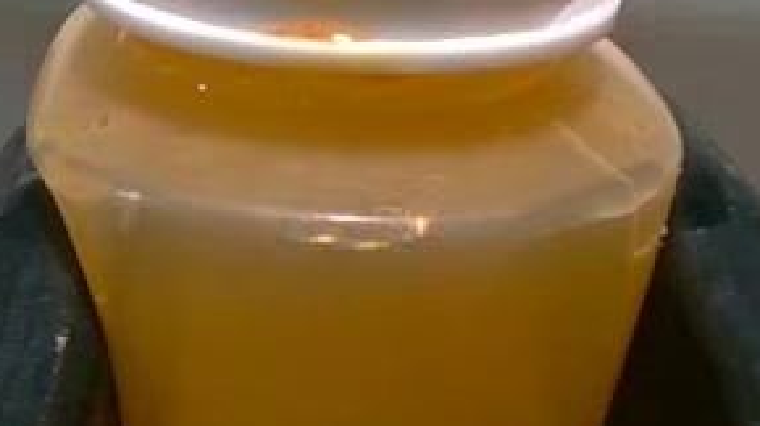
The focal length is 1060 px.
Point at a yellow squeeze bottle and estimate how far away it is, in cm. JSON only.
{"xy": [356, 161], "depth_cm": 6.1}
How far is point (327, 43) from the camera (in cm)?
6.0
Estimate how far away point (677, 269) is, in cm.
6.6
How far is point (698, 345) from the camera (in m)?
0.062
